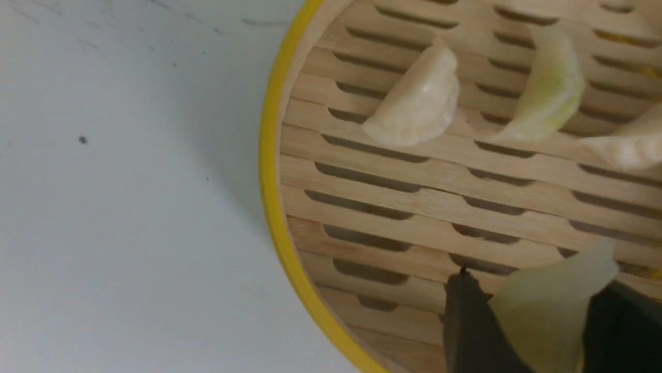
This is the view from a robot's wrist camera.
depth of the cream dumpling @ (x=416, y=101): 20 centimetres
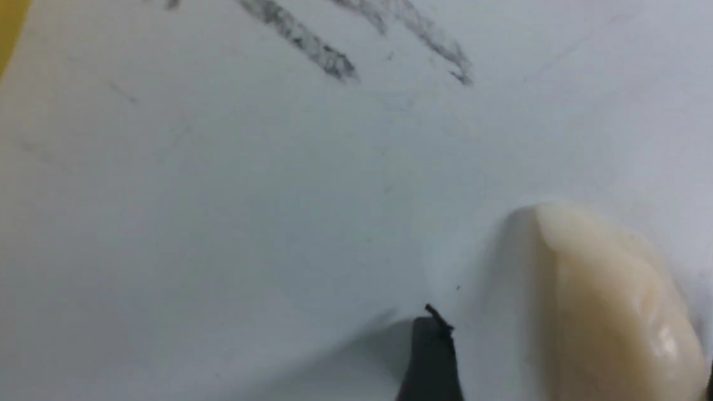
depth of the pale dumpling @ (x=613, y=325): 11 centimetres
